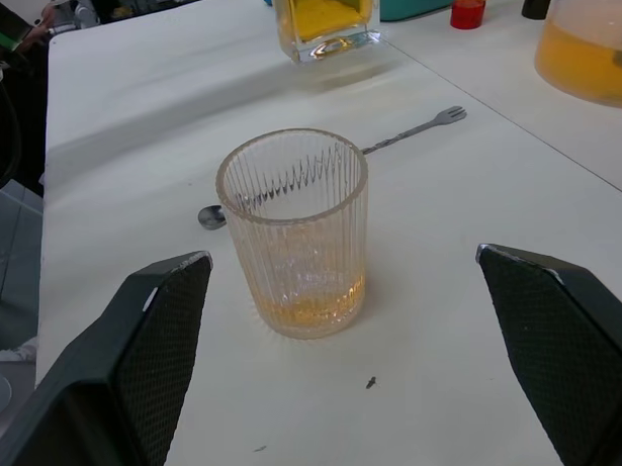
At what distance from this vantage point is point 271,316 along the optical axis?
216mm

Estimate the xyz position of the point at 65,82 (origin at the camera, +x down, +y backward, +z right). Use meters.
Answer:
(-0.180, -0.466, -0.293)

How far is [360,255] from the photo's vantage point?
0.197 meters

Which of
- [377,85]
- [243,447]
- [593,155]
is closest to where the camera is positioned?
[243,447]

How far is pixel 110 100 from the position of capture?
16.91 inches

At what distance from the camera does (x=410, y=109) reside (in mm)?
376

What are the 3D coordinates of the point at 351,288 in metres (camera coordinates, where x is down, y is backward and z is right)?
(0.029, -0.206, 0.021)

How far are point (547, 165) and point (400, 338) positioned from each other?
19.8 cm

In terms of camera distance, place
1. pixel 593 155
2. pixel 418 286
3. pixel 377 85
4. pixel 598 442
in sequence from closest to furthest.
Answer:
pixel 598 442 < pixel 418 286 < pixel 593 155 < pixel 377 85

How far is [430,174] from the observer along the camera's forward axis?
1.011 feet

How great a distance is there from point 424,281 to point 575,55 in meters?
0.287

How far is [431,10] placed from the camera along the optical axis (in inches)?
20.54

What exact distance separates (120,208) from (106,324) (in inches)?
10.60

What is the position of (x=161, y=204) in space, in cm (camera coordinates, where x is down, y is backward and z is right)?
(-2.2, -30.6, -11.6)

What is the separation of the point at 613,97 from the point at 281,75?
1.049 ft

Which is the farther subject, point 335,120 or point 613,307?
point 335,120

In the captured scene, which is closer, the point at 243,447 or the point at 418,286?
the point at 243,447

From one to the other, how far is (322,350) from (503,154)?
0.223 meters

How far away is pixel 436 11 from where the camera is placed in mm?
531

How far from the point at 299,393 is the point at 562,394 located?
14.8 centimetres

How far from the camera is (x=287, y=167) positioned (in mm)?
209

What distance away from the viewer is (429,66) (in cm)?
43.2
